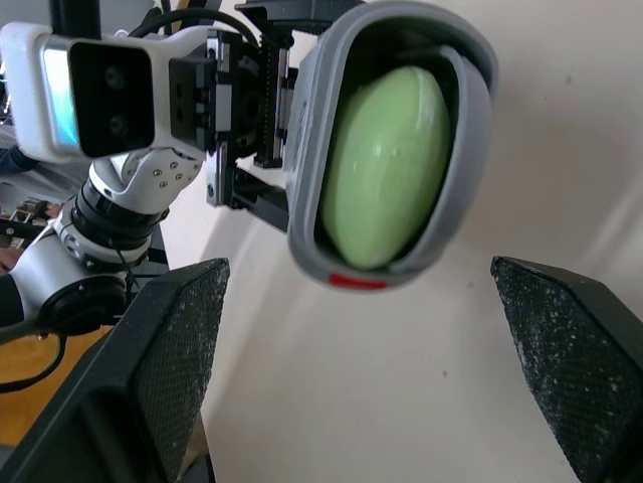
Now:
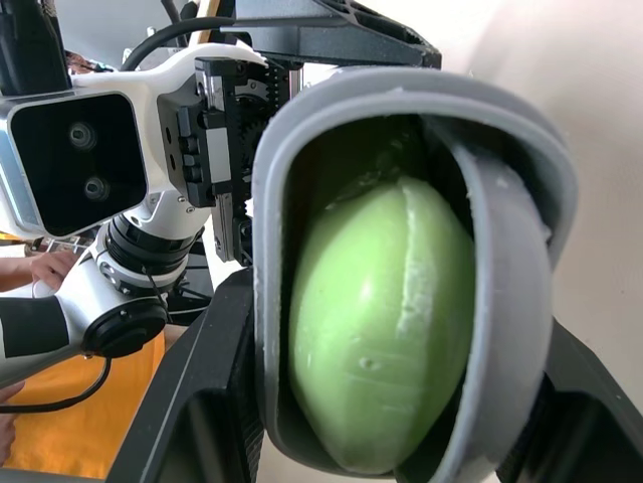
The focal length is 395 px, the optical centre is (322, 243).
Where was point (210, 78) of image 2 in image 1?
[221, 45]
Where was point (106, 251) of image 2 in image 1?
[72, 224]
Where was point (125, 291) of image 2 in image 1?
[88, 264]
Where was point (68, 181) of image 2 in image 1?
[92, 116]
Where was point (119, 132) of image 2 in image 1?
[135, 82]
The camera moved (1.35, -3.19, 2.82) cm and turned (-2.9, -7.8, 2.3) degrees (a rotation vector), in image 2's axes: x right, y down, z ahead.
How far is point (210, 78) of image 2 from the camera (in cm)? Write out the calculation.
Match in image 1: (221, 45)
Lens distortion: small
Corrected for the turn = (221, 45) rotated by (2.9, 7.8, -2.3) degrees = (267, 28)
Disparity in x = 267 − 210 = 57 px
Pixels from centre = 267 − 322 = -55 px
Depth = (focal length × move right − pixels from centre × move ahead) / disparity = (395 × 1.35 − (-55) × 2.82) / 57 = (533.25 − (-155.1)) / 57 = 688.35 / 57 = 12.1 cm
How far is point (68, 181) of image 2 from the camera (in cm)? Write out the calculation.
Match in image 1: (92, 116)
Lens distortion: small
Corrected for the turn = (92, 116) rotated by (2.9, 7.8, -2.3) degrees = (151, 111)
Disparity in x = 151 − 68 = 83 px
Pixels from centre = 151 − 322 = -171 px
Depth = (focal length × move right − pixels from centre × move ahead) / disparity = (395 × 1.35 − (-171) × 2.82) / 83 = (533.25 − (-482.22)) / 83 = 1015.47 / 83 = 12.2 cm
